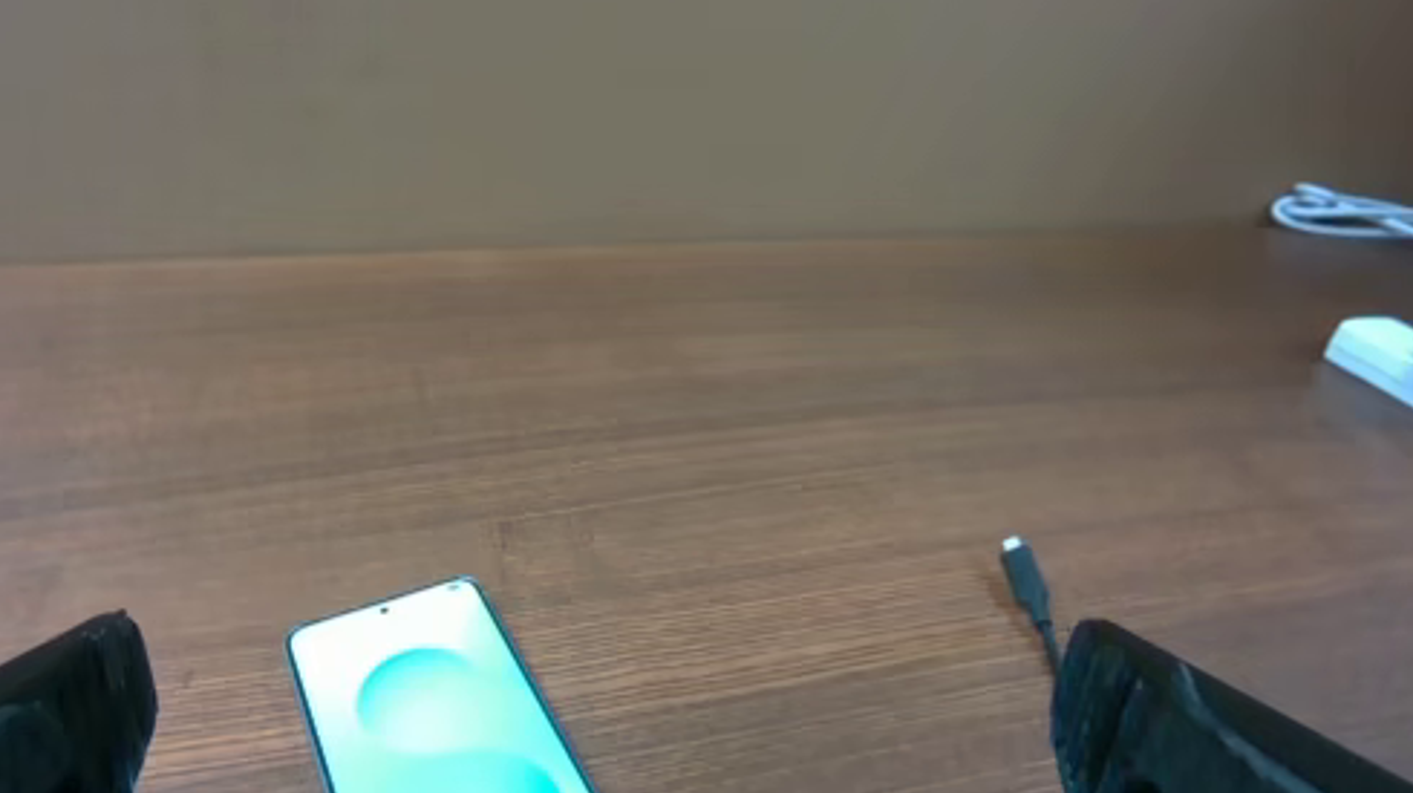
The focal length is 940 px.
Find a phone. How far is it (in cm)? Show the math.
Pixel: (454, 777)
Opposite edges: (323, 780), (549, 710)
Span in pixels = sqrt((549 - 323)^2 + (780 - 710)^2) = 237 px
Physical span: about 7.0 cm
Distance from the camera = focal length * physical span / span in pixels = 940 * 7.0 / 237 = 27.8 cm
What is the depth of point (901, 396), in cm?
50.4
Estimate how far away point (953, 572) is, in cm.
38.2
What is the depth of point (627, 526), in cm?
39.3
